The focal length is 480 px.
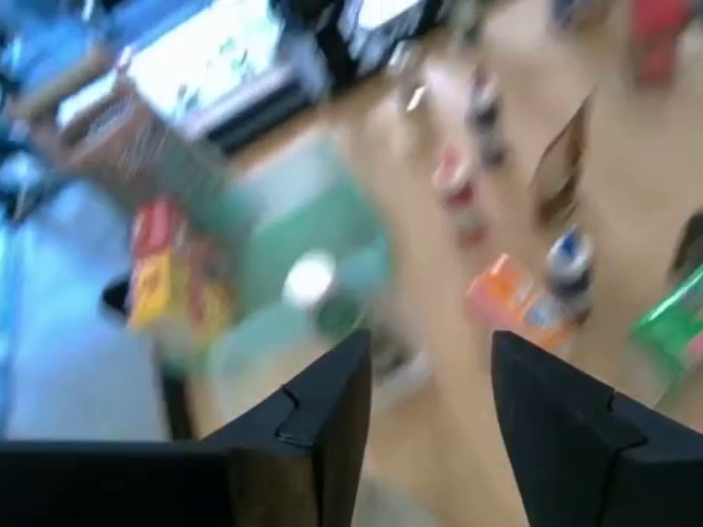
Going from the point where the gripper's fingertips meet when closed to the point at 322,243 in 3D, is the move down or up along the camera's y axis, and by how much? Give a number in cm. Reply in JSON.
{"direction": "up", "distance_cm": 4.3}

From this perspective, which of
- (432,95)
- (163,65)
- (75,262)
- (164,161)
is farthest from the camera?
(163,65)

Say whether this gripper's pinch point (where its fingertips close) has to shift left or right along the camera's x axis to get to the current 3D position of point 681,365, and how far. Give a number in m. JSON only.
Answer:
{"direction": "right", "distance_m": 0.168}

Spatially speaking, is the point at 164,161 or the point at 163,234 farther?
the point at 164,161

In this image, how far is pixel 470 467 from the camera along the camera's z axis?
378 millimetres

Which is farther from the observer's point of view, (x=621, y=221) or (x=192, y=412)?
(x=192, y=412)

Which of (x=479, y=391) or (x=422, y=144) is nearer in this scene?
(x=479, y=391)

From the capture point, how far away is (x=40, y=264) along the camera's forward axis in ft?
7.922

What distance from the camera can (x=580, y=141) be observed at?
15.91 inches

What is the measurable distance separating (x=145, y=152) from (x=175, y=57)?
2.344 metres

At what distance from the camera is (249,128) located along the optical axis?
2.421ft

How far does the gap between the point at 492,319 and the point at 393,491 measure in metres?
0.185

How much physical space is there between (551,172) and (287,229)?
0.324 m

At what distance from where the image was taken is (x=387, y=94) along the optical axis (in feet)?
2.184

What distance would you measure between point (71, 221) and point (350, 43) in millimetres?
2342

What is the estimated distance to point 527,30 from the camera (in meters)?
0.625

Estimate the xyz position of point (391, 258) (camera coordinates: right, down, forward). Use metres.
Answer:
(0.045, -0.006, 0.516)

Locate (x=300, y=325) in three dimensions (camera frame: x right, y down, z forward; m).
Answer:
(-0.051, 0.064, 0.494)

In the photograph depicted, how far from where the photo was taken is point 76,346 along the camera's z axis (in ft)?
6.489

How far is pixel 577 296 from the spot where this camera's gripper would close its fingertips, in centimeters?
29.6

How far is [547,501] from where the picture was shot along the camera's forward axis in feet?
0.243

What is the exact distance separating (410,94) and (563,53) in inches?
7.78

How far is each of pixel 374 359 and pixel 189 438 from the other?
221mm

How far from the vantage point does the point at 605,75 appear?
0.533 meters

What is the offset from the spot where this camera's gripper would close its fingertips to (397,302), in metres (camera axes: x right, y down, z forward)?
(0.030, 0.020, 0.378)

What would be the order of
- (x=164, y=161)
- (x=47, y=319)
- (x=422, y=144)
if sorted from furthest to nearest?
(x=47, y=319)
(x=422, y=144)
(x=164, y=161)

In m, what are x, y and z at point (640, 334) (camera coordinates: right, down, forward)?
(0.173, 0.042, 0.269)
